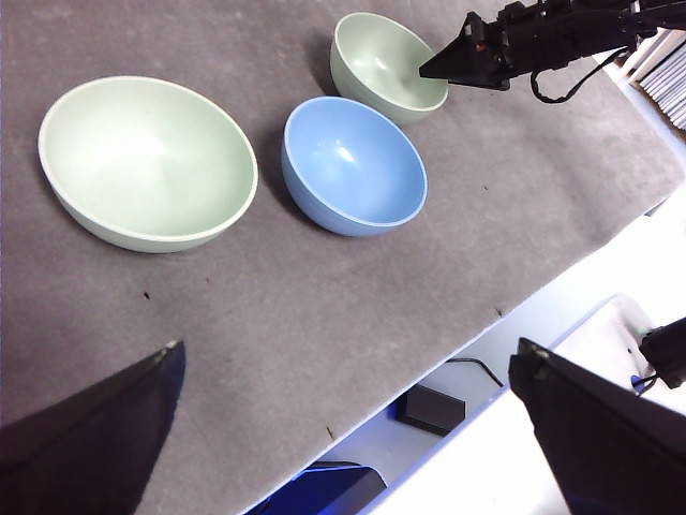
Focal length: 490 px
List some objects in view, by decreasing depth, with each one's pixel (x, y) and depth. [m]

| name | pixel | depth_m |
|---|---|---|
| black power adapter | [421, 407] | 1.293 |
| light green bowl | [375, 60] | 0.586 |
| blue bowl | [345, 164] | 0.480 |
| light green bowl | [144, 164] | 0.378 |

